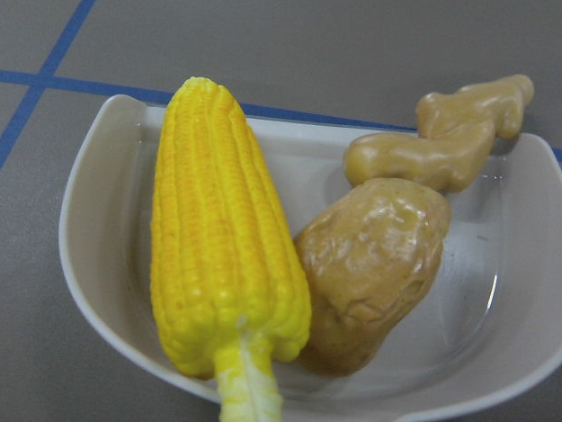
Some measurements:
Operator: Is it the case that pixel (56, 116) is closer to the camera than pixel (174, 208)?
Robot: no
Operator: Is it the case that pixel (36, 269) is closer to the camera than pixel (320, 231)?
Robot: no
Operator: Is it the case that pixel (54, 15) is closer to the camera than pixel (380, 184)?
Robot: no
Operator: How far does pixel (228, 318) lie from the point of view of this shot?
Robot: approximately 0.12 m
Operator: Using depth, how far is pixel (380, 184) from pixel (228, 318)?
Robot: approximately 0.09 m
